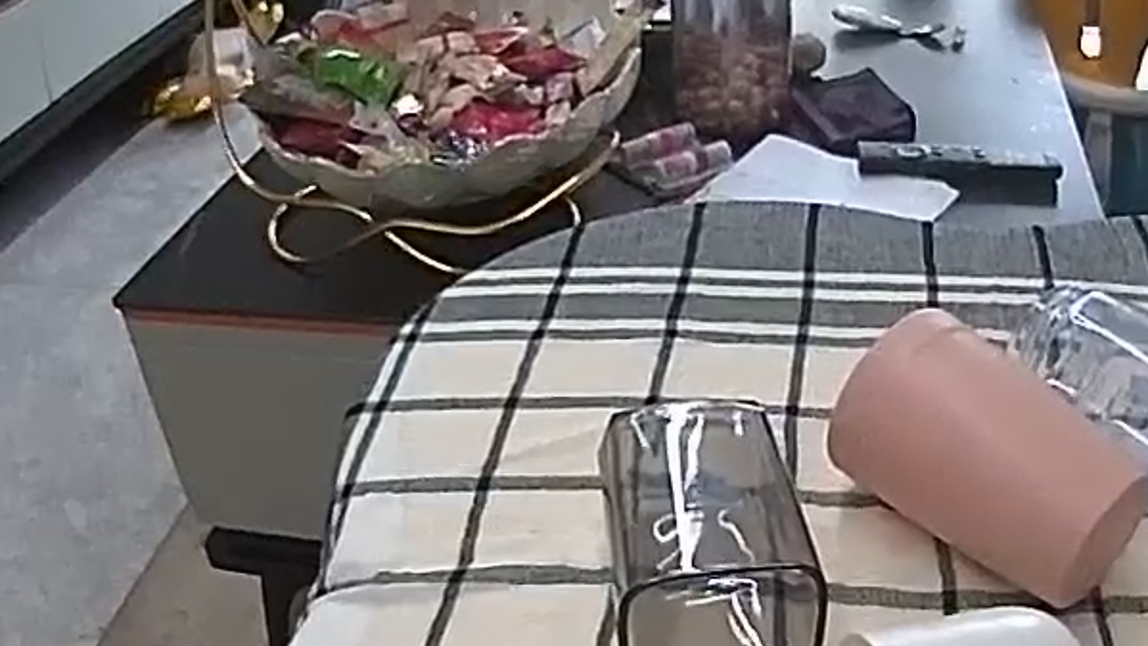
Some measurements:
Question: Suppose the pink cylindrical cup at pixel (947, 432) gets flicked horizontally so it crosses the whole picture before leaving. Does it go right or left?
Answer: left

Question: Suppose the pink cylindrical cup and a cup placed at the exact middle of the image trade positions. Which way does the cup travel, left or right?
Answer: right

